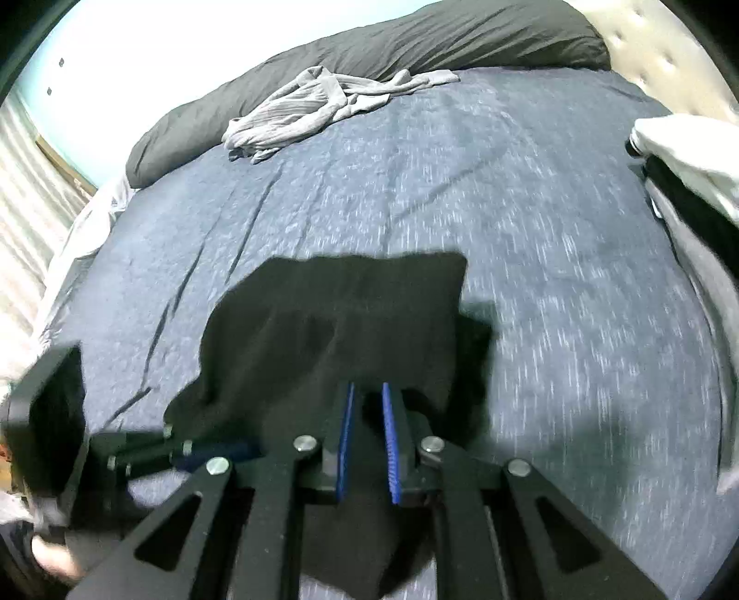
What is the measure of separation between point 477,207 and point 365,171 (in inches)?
7.26

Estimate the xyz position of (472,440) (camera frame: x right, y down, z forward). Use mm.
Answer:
(69, 84, 182)

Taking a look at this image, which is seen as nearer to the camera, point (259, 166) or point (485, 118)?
point (485, 118)

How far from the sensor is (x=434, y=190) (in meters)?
0.315

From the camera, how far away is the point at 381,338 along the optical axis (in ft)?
0.535

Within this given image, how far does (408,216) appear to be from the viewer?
309mm

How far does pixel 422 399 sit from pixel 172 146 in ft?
3.851

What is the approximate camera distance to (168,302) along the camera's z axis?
386mm

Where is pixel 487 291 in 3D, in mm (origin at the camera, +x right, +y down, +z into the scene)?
(98, -26, 235)

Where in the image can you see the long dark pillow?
(415, 42)

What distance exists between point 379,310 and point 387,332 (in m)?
0.015

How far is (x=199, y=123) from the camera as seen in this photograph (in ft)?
2.164

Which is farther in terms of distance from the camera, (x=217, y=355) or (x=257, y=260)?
(x=257, y=260)

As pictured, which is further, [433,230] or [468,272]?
[433,230]

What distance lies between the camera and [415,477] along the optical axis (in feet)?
0.234

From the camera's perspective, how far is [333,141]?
0.463 m

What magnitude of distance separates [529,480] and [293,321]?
0.175 meters

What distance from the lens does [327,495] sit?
0.066 m
